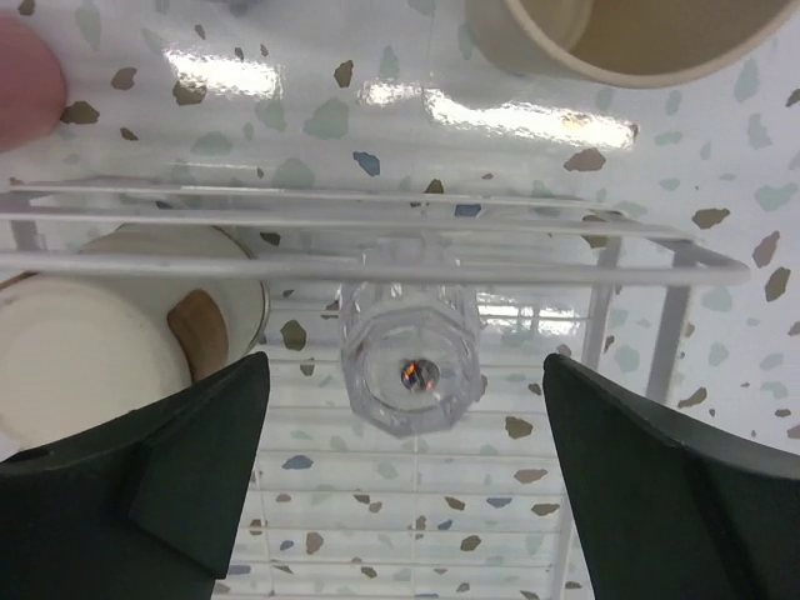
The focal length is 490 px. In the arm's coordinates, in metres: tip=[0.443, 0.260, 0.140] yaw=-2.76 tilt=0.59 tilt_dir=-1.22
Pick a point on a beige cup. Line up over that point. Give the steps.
Beige cup: pixel (615, 43)
Spot straight below the gripper: (405, 351)
Gap right in the picture ≈ 0.082 m
Gap up in the picture ≈ 0.105 m
Picture right, in the arm's axes = (cos(yaw), sin(yaw)) = (cos(-2.76), sin(-2.76)) = (-0.928, -0.372)
Picture up, in the arm's axes = (-sin(yaw), cos(yaw)) = (0.372, -0.928)
Move = gap right × picture right + gap up × picture up = 0.082 × (-0.928, -0.372) + 0.105 × (0.372, -0.928) = (-0.037, -0.128) m
Goal = tip + move = (0.443, 0.260) + (-0.037, -0.128) = (0.406, 0.132) m
Distance to move = √((-0.037)² + (-0.128)²) = 0.133 m
Lined up already (within 0.02 m)? 0.133 ≥ 0.02, so no
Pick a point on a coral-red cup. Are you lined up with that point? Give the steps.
Coral-red cup: pixel (31, 78)
Spot straight below the gripper: (405, 351)
Gap right in the picture ≈ -0.157 m
Gap up in the picture ≈ 0.095 m
Picture right, in the arm's axes = (cos(yaw), sin(yaw)) = (cos(-2.76), sin(-2.76)) = (-0.928, -0.372)
Picture up, in the arm's axes = (-sin(yaw), cos(yaw)) = (0.372, -0.928)
Move = gap right × picture right + gap up × picture up = -0.157 × (-0.928, -0.372) + 0.095 × (0.372, -0.928) = (0.181, -0.030) m
Goal = tip + move = (0.443, 0.260) + (0.181, -0.030) = (0.624, 0.230) m
Distance to move = √(0.181² + (-0.030)²) = 0.183 m
Lined up (within 0.02 m)? 0.183 ≥ 0.02, so no
